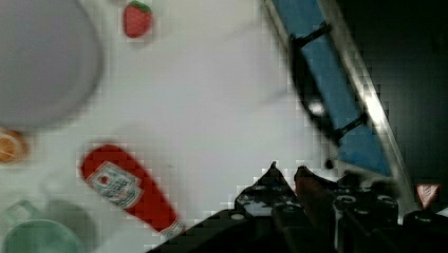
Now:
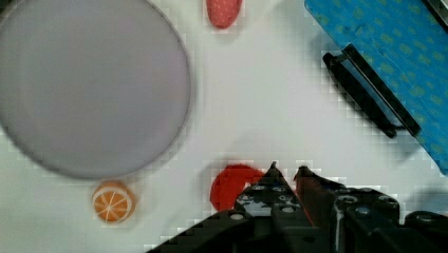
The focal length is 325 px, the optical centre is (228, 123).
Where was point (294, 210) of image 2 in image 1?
on the gripper
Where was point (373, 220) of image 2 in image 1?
on the gripper
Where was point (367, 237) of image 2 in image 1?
on the gripper
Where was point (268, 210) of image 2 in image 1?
on the gripper
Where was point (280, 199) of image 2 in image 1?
on the gripper
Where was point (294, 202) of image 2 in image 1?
on the gripper
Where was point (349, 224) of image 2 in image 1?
on the gripper
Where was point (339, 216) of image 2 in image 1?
on the gripper
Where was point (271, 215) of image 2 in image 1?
on the gripper
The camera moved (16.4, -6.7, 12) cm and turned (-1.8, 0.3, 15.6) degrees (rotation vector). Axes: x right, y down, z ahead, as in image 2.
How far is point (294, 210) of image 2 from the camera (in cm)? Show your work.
In image 1: it moves with the camera, so can't triangulate
Estimated depth ≈ 11.7 cm
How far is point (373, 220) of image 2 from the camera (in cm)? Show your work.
In image 1: it moves with the camera, so can't triangulate
Estimated depth ≈ 10.4 cm
